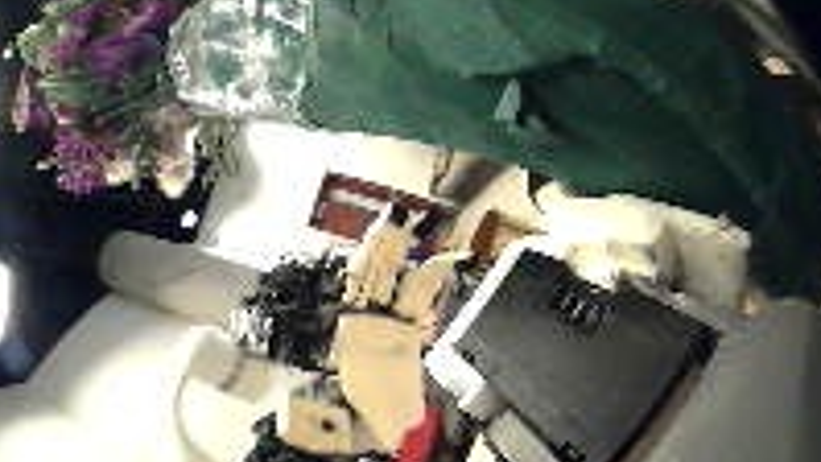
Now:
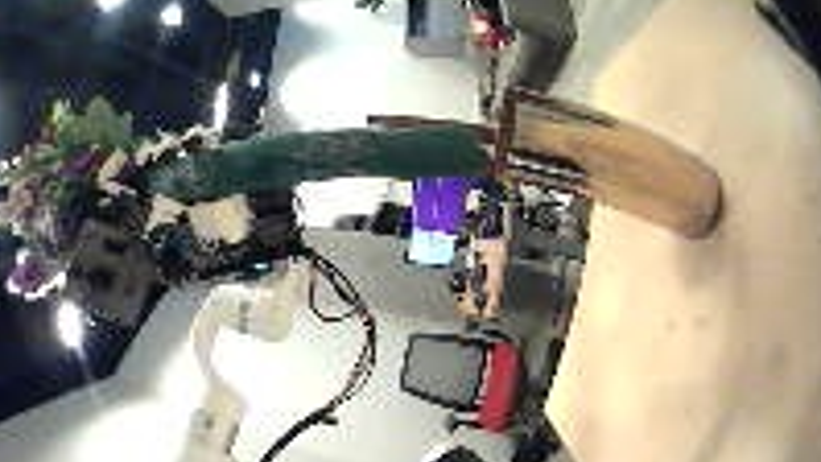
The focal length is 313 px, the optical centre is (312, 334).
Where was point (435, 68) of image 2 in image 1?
[398, 140]
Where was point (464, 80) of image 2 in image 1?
[421, 156]
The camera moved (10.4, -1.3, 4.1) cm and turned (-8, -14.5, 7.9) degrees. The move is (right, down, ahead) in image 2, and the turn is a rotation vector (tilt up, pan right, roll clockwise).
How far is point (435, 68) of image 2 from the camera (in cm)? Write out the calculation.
Match in image 1: (398, 140)
Lens distortion: too large to triangulate
Estimated depth ≈ 322.5 cm
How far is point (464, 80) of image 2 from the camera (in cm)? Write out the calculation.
Match in image 1: (421, 156)
Lens distortion: too large to triangulate
Estimated depth ≈ 314.4 cm
